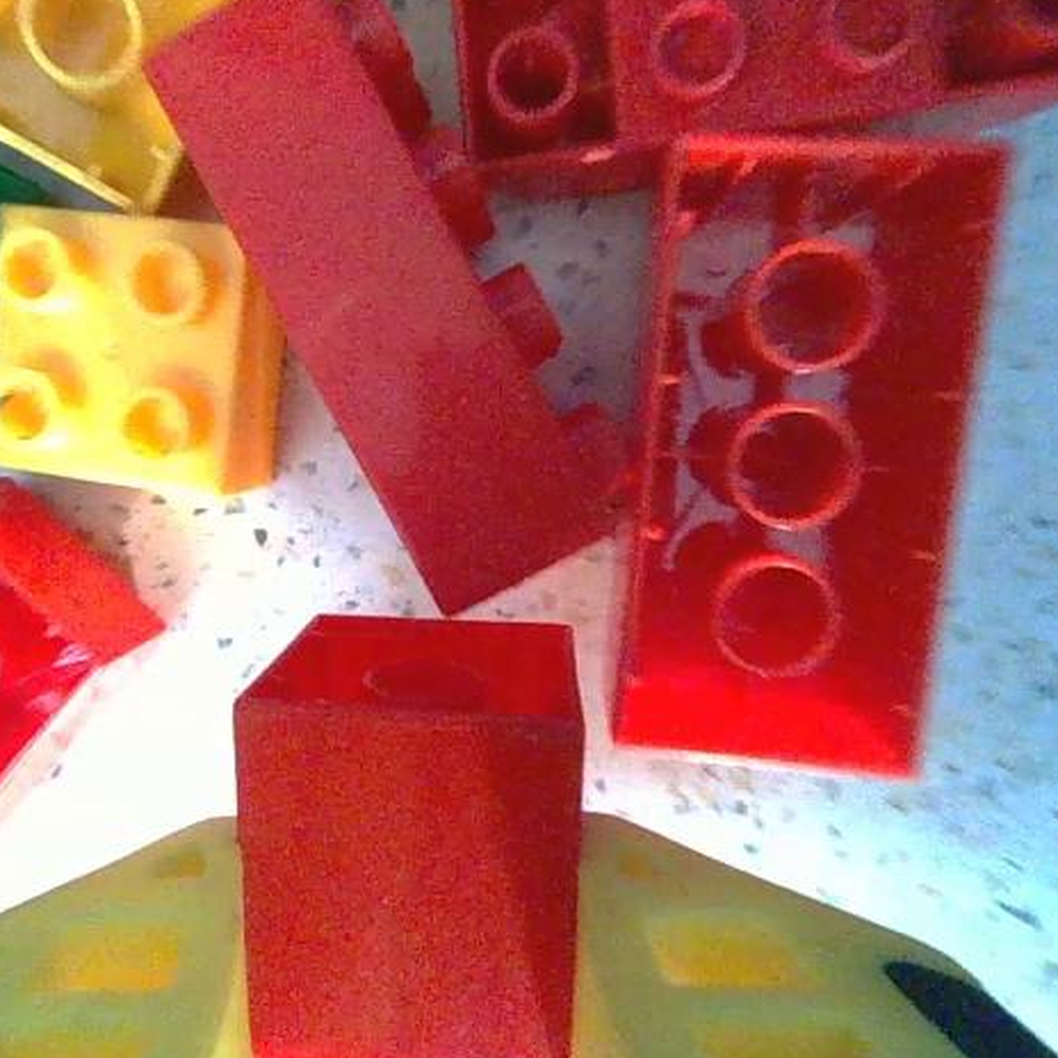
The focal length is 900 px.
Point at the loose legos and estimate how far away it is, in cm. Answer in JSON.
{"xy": [352, 327], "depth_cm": 8.7}
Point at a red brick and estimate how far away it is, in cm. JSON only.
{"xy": [409, 863], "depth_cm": 7.8}
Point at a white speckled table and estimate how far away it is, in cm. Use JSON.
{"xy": [1036, 737], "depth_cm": 11.2}
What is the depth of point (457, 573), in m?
0.09
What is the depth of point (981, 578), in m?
0.11
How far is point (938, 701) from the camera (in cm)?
11.3
